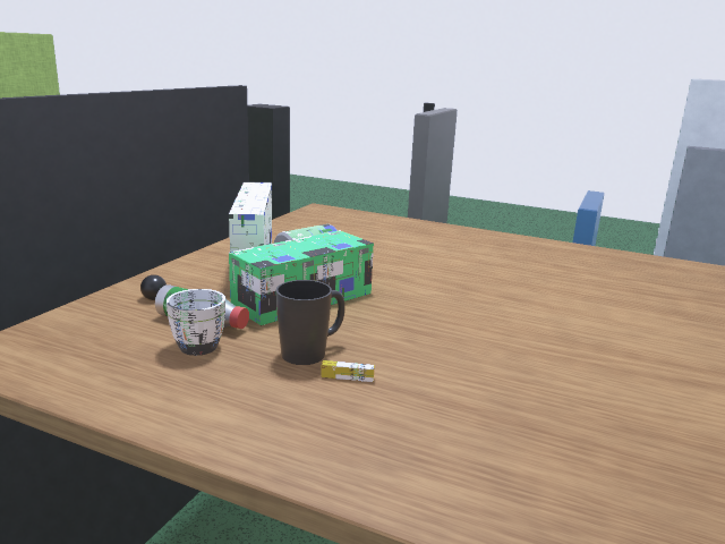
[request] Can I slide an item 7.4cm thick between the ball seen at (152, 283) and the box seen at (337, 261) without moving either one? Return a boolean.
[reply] true
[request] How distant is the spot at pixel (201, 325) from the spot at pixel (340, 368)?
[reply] 18.5cm
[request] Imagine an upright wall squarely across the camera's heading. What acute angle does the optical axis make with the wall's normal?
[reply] 20°
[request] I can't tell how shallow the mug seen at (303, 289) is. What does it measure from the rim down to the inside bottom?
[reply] 8.8cm
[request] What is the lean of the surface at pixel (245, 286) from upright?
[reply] 0°
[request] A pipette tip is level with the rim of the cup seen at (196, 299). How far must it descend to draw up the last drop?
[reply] 6.7cm
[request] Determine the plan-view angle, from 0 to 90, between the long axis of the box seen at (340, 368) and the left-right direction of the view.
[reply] 6°
